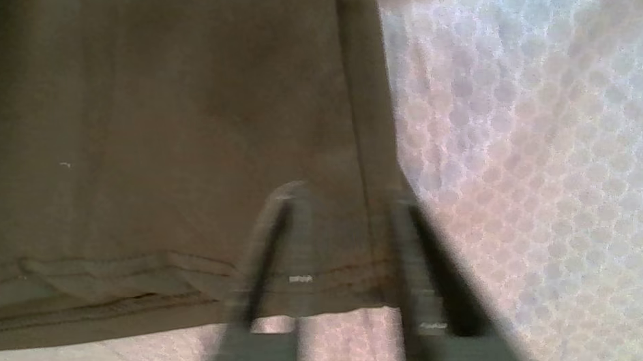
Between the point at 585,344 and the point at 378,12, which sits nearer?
the point at 378,12

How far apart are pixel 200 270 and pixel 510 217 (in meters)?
0.111

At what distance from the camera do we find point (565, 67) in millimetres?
136

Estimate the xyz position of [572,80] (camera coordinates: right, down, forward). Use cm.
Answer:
(7.7, -3.1, 13.7)

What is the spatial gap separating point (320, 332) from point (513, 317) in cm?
7.8

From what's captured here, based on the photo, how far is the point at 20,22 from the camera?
135 mm

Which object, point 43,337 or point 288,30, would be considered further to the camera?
point 43,337

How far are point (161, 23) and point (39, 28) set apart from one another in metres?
0.040

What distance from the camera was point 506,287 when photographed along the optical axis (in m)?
0.168

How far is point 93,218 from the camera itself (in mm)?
152

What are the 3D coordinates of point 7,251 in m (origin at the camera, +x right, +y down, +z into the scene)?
(-0.115, 0.026, 0.156)

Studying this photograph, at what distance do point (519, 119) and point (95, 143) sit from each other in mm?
140

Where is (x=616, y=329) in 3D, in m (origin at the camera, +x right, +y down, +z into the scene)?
(0.116, 0.059, 0.172)

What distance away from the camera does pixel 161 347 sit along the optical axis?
189 millimetres

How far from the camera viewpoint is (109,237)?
15.3 cm

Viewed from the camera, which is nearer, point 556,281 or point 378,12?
point 378,12

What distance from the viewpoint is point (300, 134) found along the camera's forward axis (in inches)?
5.41

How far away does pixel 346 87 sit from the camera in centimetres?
13.0

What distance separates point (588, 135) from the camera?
14.3 cm

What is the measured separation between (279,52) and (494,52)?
0.214ft

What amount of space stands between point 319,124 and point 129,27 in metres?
0.065
